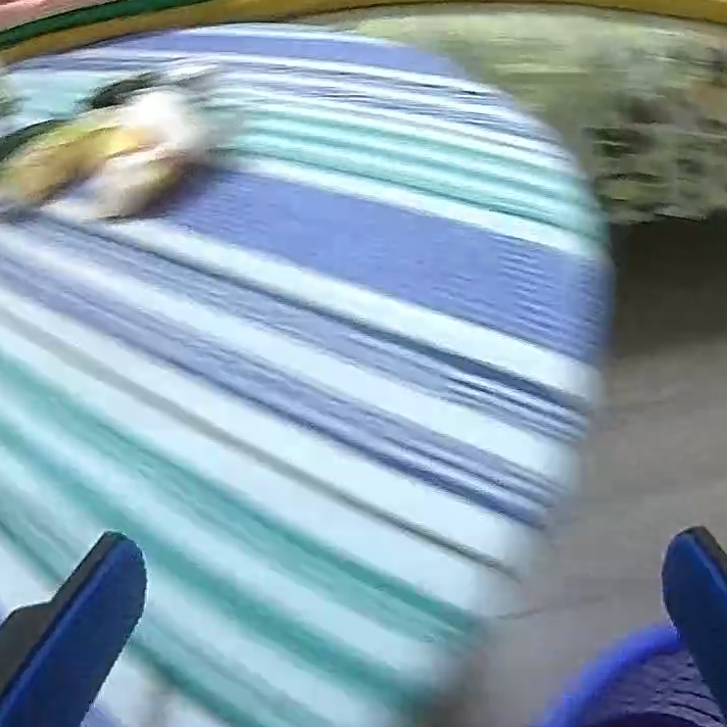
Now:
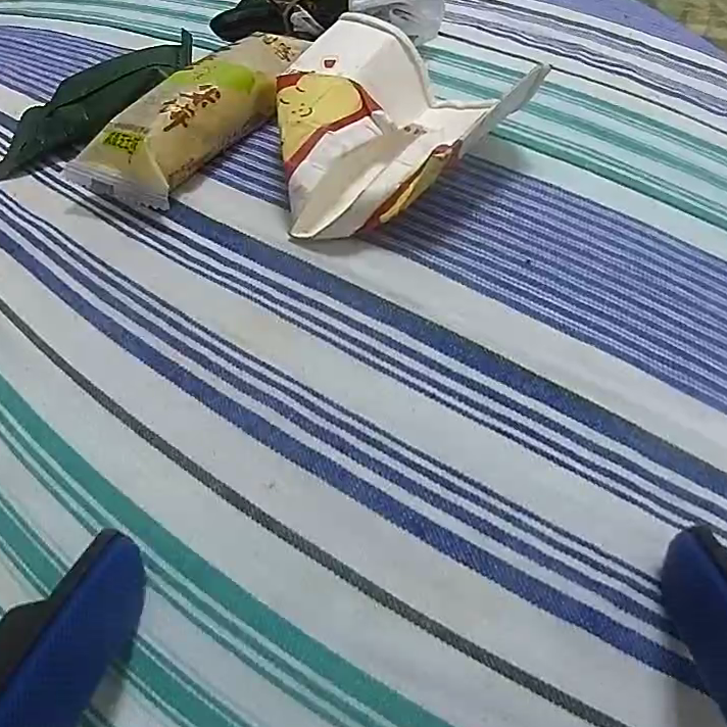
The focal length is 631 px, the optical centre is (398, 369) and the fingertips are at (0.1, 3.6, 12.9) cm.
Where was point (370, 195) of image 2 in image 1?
[133, 193]
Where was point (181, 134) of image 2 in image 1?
[42, 170]
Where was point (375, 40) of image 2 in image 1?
[161, 102]
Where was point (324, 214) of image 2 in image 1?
[107, 206]
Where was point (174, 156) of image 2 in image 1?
[36, 183]
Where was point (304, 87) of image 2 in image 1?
[110, 135]
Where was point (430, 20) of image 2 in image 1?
[214, 86]
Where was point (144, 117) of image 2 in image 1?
[18, 161]
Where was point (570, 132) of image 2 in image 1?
[291, 143]
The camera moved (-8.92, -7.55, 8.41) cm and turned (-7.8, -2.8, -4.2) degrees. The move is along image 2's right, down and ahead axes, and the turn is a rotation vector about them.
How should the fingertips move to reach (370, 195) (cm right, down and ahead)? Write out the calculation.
In image 1: (133, 193)
Lens distortion: too large to triangulate
Depth: about 15.8 cm
Right of the camera = (x - centre x) * depth / focal length = (370 - 398) * 15.8 / 631 = -0.7 cm
Down from the camera = (y - centre y) * depth / focal length = (195 - 369) * 15.8 / 631 = -4.4 cm
Offset = (right, down, depth) - fingertips = (-0.7, -4.4, 15.8) - (0.1, 3.6, 12.9) = (-0.8, -8.0, 2.9) cm
If I closed now, would that point be between the fingertips? no
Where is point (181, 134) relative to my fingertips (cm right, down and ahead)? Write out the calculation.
In image 1: (42, 170)
Lens distortion: too large to triangulate
Depth: about 16.9 cm
Right of the camera: about -6.4 cm
Down from the camera: about -6.9 cm
Offset = (right, down, depth) - fingertips = (-6.4, -6.9, 16.9) - (0.1, 3.6, 12.9) = (-6.5, -10.5, 4.0) cm
If I closed now, would that point be between the fingertips? no
